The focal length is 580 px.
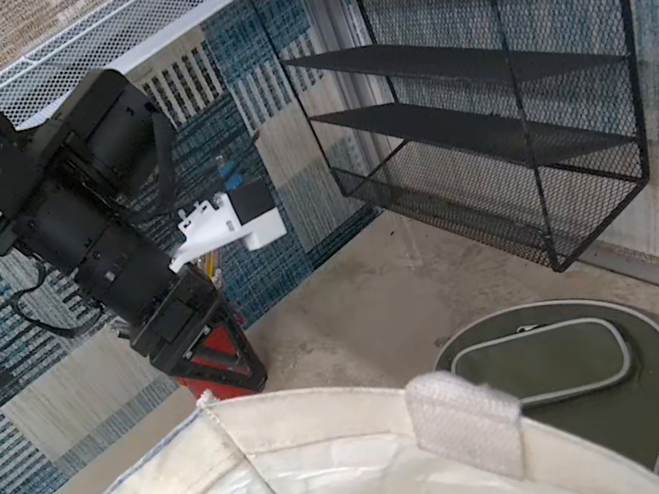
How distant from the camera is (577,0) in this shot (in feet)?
1.77

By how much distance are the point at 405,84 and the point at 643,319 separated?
1.208 feet

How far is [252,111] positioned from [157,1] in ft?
0.68

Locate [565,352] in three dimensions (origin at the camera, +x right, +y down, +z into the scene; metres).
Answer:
(0.208, 0.091, 0.534)

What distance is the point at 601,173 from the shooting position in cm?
59.4

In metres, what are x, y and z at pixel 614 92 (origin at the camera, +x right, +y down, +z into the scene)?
(0.233, -0.114, 0.535)

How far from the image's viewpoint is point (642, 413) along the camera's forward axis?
0.46 meters

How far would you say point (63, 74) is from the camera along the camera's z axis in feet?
1.95

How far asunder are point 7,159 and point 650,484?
348 mm

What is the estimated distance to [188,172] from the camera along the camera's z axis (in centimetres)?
76.2

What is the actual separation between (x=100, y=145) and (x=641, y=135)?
44.0 centimetres

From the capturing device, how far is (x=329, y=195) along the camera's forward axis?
35.24 inches

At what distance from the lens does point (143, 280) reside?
0.39 meters

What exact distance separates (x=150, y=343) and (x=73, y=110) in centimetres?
15.2

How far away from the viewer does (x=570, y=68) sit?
1.815 ft

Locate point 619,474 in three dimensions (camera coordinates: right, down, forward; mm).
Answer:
(85, 64, 174)

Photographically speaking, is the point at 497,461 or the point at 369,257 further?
the point at 369,257

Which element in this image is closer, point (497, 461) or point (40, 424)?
point (497, 461)

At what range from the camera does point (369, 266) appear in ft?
2.59

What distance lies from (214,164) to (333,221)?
0.700 feet
